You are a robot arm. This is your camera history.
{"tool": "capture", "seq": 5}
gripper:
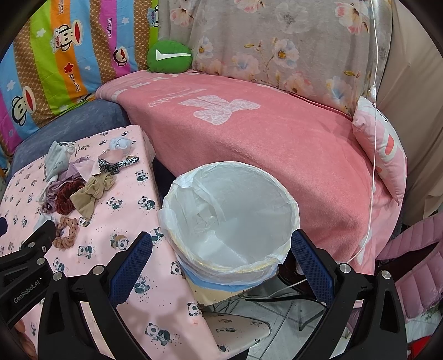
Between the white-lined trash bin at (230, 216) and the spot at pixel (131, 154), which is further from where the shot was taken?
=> white-lined trash bin at (230, 216)
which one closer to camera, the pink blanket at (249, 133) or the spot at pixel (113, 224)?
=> spot at pixel (113, 224)
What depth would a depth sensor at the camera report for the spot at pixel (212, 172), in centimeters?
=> 37.8
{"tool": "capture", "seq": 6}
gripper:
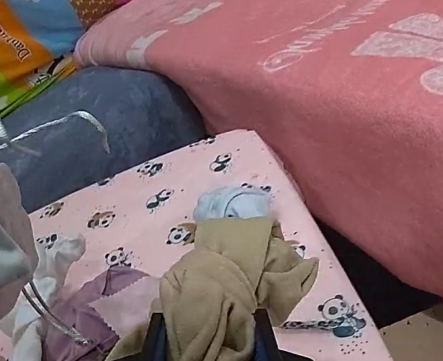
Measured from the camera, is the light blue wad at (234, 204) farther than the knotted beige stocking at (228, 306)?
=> yes
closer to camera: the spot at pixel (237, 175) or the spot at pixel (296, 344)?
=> spot at pixel (296, 344)
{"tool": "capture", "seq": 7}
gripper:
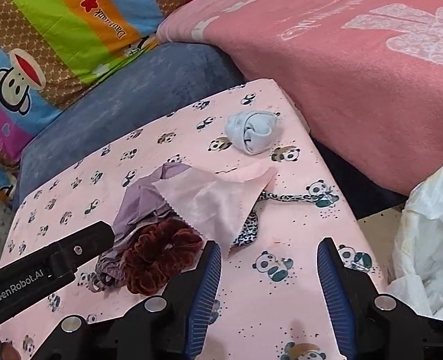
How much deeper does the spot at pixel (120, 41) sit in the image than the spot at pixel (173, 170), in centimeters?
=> 58.2
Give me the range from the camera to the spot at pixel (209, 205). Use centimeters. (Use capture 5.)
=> 43.4
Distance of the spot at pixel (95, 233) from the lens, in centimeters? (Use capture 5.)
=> 23.7
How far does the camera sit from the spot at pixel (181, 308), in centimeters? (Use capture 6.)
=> 11.5
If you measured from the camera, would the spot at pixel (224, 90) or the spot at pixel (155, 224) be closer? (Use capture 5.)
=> spot at pixel (155, 224)
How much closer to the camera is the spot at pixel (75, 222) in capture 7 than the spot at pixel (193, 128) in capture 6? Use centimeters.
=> 40.0
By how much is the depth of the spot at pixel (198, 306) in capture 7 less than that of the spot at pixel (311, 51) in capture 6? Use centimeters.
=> 41.9
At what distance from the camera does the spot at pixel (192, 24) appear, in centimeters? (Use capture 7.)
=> 81.8
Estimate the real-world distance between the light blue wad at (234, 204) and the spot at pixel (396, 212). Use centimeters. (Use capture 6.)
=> 21.6
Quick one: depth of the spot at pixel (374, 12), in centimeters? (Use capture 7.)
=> 43.2
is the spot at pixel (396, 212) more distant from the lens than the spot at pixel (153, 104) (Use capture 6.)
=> no
